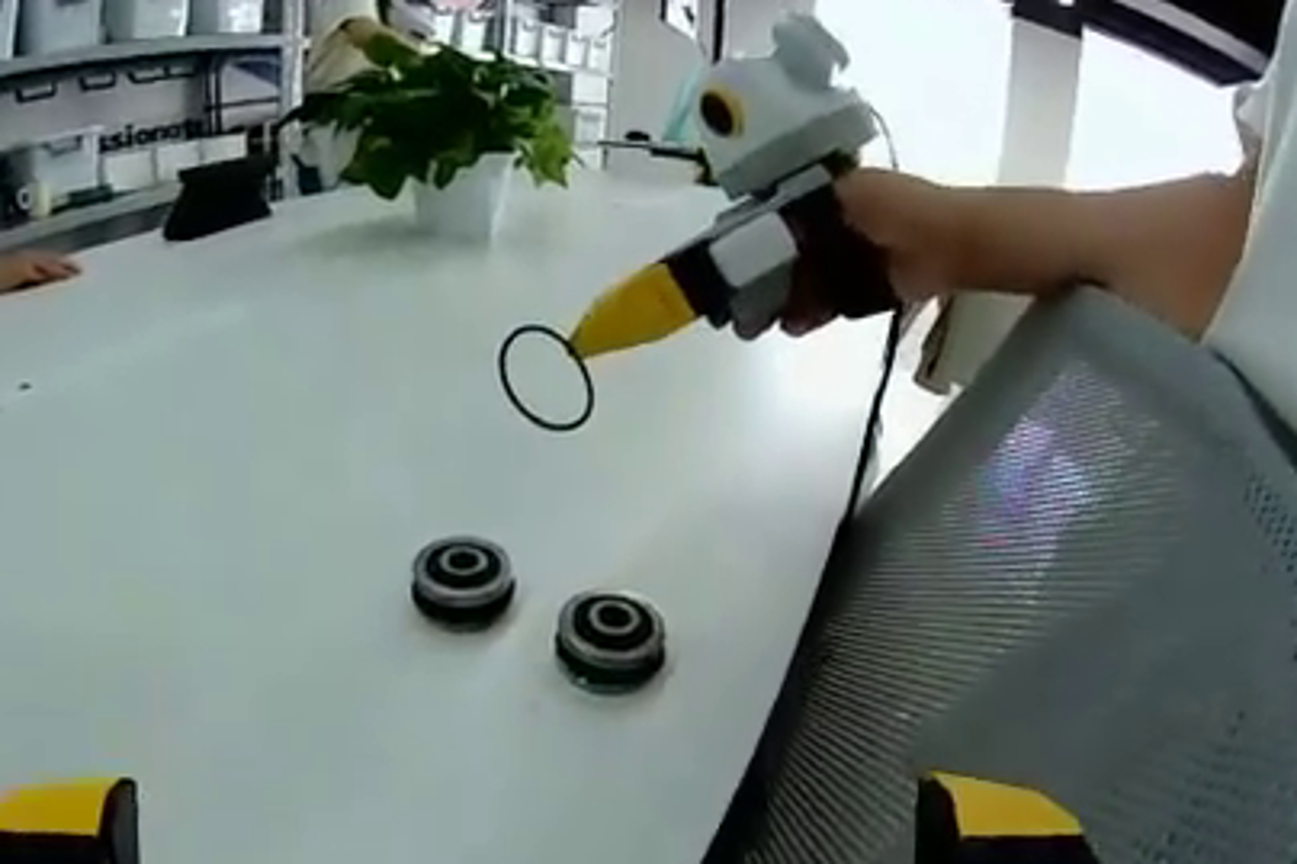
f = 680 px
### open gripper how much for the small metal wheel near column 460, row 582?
Roughly 4.2 cm

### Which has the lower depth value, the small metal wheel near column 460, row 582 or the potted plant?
The small metal wheel

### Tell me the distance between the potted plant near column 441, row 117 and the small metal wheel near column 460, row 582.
Roughly 77.0 cm

